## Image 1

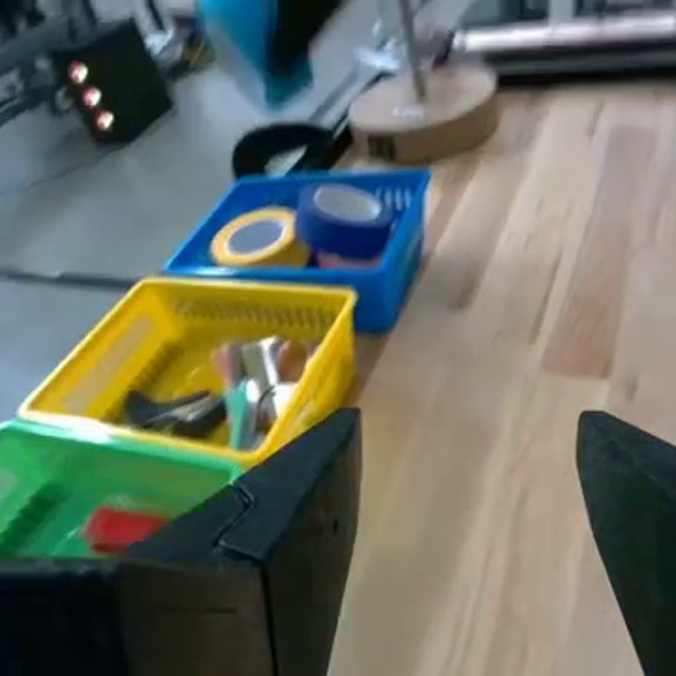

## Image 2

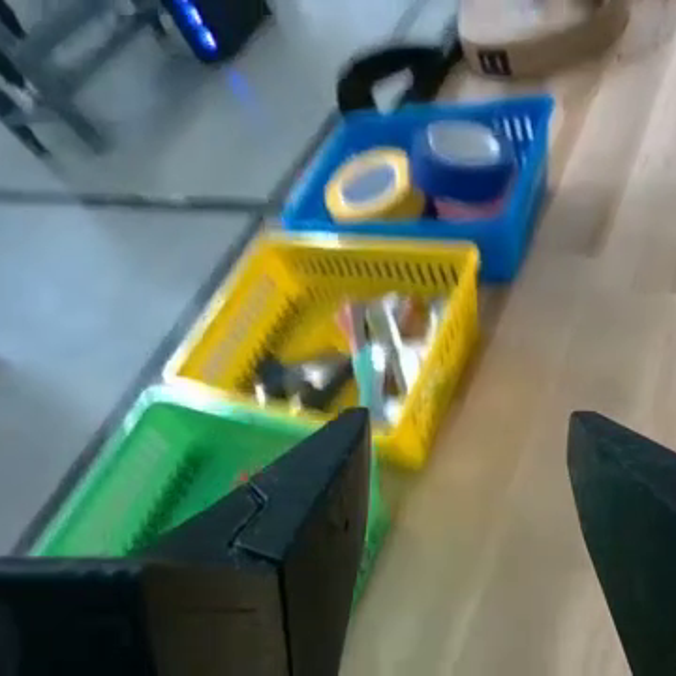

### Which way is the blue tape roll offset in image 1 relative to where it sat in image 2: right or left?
Left.

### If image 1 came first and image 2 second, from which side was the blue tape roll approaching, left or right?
Left.

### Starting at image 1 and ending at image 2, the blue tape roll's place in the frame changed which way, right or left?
Right.

